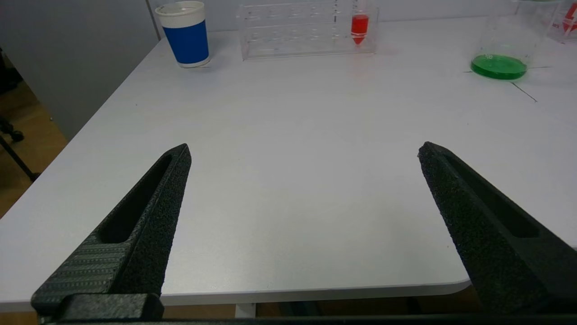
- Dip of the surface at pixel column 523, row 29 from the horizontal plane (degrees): 87
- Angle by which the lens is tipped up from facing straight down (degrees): 48
